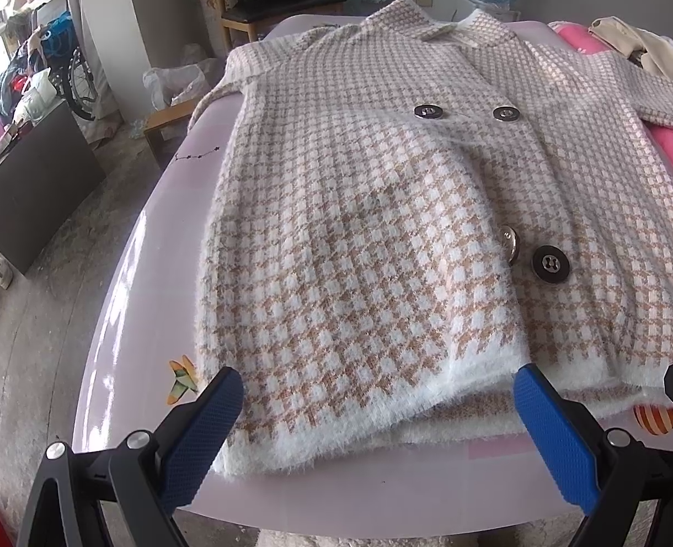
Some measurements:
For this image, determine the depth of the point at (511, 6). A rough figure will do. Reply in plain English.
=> The point at (511, 6) sits 111 centimetres from the camera.
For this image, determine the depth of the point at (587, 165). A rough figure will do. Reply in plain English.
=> The point at (587, 165) sits 23 centimetres from the camera.
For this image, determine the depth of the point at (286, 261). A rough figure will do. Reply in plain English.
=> The point at (286, 261) sits 19 centimetres from the camera.
